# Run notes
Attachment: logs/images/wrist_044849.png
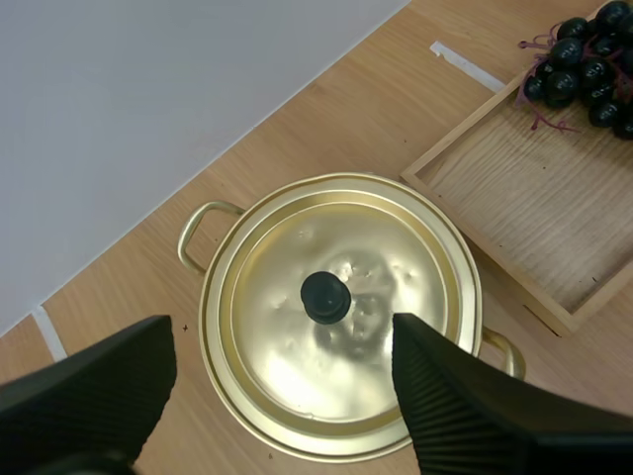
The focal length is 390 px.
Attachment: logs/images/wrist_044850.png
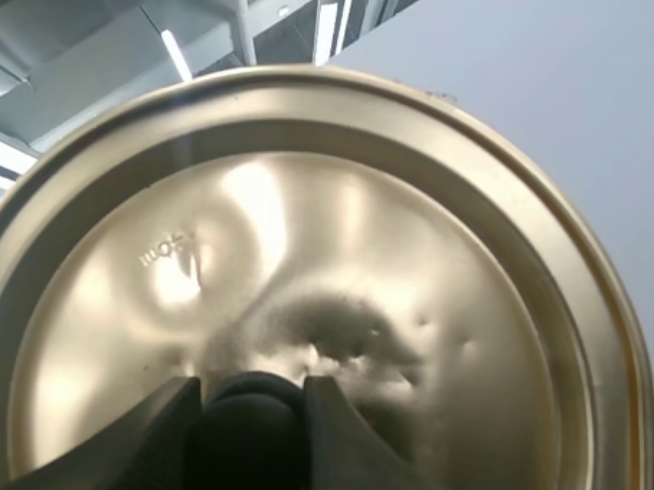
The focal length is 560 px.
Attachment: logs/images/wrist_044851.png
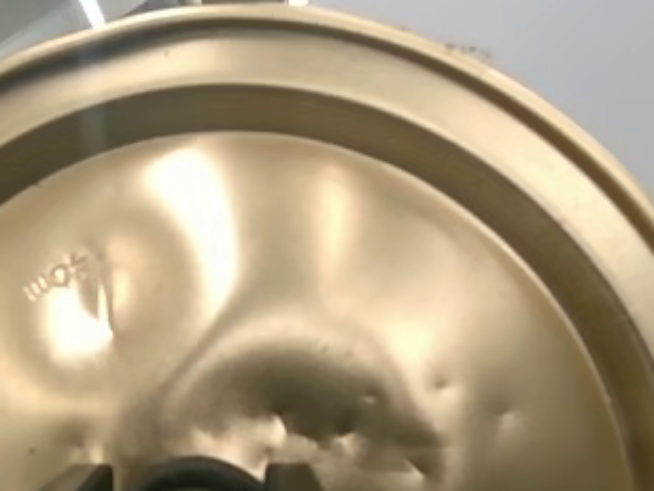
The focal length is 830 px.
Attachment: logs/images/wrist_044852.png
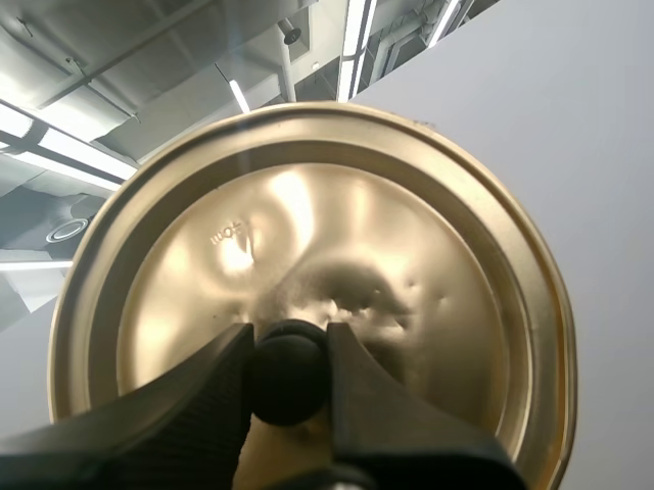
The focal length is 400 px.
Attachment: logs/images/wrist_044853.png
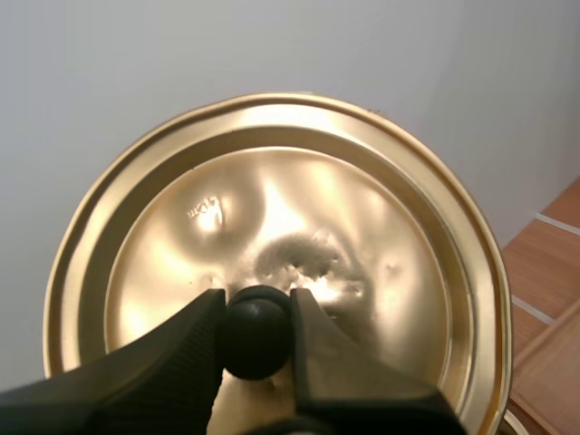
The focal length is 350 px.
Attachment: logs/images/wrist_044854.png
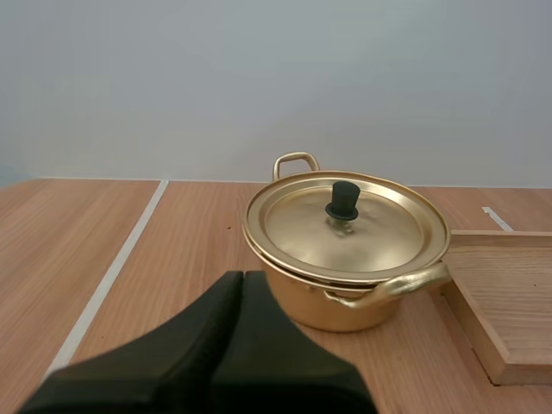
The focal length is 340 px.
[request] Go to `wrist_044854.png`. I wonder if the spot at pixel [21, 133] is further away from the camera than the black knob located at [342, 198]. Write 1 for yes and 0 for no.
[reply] 1
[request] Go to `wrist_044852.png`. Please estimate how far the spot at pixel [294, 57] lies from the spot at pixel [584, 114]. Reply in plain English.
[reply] I'd say 181.1 centimeters.
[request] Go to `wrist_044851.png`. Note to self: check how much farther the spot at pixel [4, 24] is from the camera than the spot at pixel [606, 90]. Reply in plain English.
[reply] Something like 154.3 centimeters.
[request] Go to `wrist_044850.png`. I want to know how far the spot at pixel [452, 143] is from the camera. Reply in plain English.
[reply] The depth is 15.8 centimeters.
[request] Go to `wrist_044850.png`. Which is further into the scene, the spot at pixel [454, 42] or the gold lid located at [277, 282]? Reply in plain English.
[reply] The spot at pixel [454, 42] is farther.
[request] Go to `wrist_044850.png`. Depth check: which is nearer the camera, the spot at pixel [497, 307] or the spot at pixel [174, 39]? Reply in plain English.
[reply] The spot at pixel [497, 307] is closer to the camera.
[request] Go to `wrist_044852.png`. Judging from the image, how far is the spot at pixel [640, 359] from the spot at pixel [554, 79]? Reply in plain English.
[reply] About 32.8 centimeters apart.
